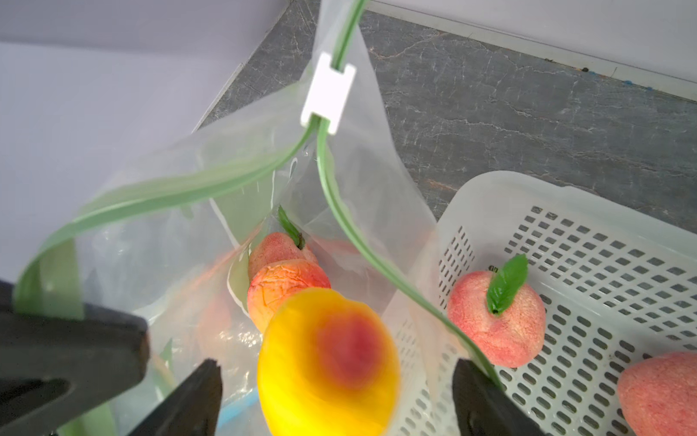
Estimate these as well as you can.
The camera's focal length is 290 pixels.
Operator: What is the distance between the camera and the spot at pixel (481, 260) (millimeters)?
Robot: 306 mm
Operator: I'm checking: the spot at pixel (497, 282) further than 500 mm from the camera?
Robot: no
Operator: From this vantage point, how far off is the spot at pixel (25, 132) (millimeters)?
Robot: 384 mm
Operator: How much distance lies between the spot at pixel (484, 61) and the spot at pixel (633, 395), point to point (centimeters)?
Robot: 34.9 cm
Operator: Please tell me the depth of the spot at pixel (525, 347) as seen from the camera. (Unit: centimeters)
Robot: 22.1 cm
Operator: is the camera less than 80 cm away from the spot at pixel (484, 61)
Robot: yes
